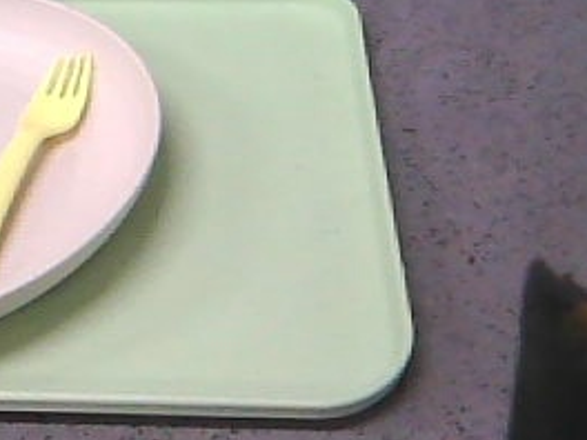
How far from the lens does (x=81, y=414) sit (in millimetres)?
359

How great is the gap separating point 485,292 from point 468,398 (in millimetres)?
50

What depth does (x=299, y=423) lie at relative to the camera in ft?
1.185

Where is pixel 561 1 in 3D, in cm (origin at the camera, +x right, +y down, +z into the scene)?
(13.5, -11.2, 56.8)

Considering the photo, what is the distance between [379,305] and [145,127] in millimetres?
114

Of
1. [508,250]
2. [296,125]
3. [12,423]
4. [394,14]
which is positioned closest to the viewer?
[12,423]

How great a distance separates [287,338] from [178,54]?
0.601 ft

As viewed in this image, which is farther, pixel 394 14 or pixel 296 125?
pixel 394 14

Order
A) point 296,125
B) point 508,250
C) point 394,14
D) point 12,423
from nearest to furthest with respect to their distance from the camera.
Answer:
1. point 12,423
2. point 508,250
3. point 296,125
4. point 394,14

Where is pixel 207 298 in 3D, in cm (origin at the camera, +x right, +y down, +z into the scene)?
(-3.1, 2.8, 39.6)

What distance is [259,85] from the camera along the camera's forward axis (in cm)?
49.7

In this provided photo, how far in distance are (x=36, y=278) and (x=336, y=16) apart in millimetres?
239

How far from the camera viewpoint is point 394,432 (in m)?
0.362

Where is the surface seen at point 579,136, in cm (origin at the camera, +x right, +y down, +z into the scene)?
(12.0, -3.6, 48.2)

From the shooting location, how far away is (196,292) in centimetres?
39.8

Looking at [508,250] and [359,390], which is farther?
[508,250]

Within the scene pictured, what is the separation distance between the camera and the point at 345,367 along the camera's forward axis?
14.74 inches

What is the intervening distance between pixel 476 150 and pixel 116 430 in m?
0.201

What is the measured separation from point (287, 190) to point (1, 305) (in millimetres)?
134

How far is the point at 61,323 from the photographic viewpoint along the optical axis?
384 mm

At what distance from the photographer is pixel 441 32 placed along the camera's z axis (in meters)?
0.542

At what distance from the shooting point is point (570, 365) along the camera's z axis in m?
0.106

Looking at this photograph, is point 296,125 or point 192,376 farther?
point 296,125
